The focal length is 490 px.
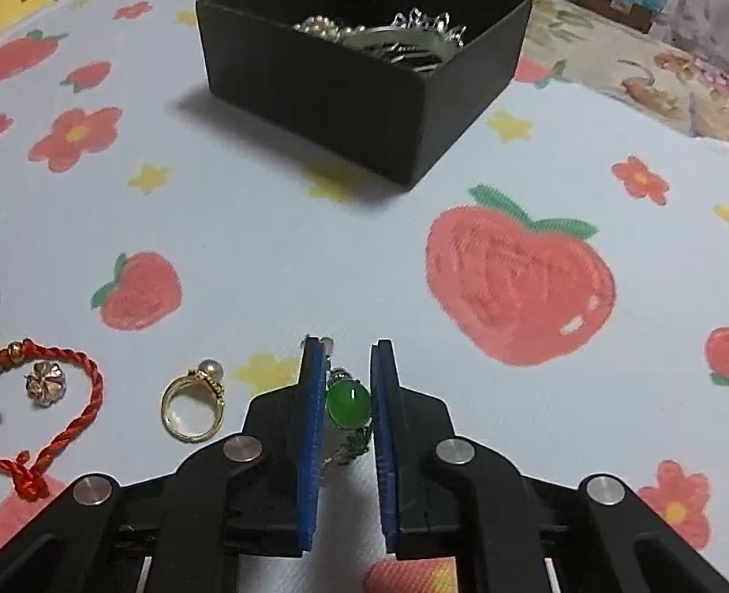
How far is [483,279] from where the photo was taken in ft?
0.586

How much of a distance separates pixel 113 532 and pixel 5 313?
0.139 meters

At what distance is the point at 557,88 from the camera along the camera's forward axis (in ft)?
0.857

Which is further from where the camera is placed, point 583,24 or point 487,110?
point 583,24

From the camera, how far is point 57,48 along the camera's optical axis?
0.273 m

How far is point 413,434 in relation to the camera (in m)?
0.090

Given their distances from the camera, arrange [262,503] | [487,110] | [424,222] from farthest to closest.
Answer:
[487,110] → [424,222] → [262,503]

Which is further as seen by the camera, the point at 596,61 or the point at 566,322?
the point at 596,61

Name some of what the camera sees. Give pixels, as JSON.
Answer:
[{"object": "gold ring", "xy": [192, 406]}]

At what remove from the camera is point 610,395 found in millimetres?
153

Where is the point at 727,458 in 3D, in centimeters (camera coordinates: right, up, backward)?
(13.5, -6.6, -13.7)

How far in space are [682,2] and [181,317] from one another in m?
2.075

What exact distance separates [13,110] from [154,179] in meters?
0.142

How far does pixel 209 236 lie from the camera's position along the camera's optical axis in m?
0.182

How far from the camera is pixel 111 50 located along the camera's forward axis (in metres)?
0.268

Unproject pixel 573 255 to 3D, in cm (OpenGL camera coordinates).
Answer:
(8.6, 1.5, -18.7)

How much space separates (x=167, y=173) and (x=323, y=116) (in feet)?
0.246

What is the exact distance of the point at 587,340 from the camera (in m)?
0.165
